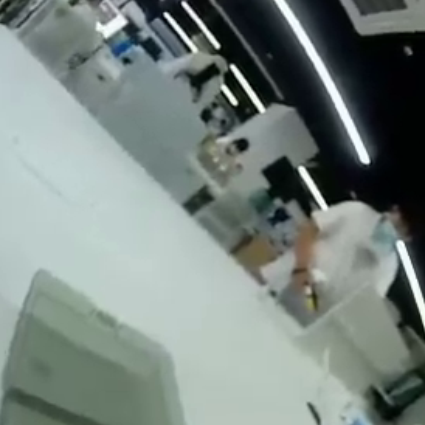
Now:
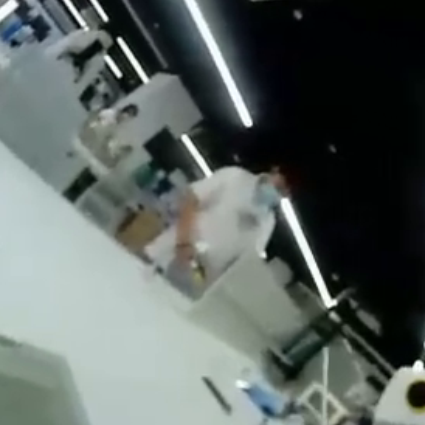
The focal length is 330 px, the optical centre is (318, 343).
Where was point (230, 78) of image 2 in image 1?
[345, 110]
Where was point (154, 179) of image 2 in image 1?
[271, 206]
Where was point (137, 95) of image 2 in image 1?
[253, 123]
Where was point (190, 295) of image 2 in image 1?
[300, 321]
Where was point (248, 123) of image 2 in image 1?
[365, 158]
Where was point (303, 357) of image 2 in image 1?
[404, 400]
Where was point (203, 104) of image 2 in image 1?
[320, 137]
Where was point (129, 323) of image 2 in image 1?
[239, 336]
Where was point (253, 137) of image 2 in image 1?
[369, 174]
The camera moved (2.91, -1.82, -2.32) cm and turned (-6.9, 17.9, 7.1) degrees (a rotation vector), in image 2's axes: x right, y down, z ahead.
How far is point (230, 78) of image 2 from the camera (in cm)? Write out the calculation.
In image 1: (345, 110)
Lens distortion: too large to triangulate
Estimated depth ~ 253.7 cm
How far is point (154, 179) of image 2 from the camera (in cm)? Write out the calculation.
In image 1: (271, 206)
Lens distortion: too large to triangulate
Estimated depth ~ 306.8 cm
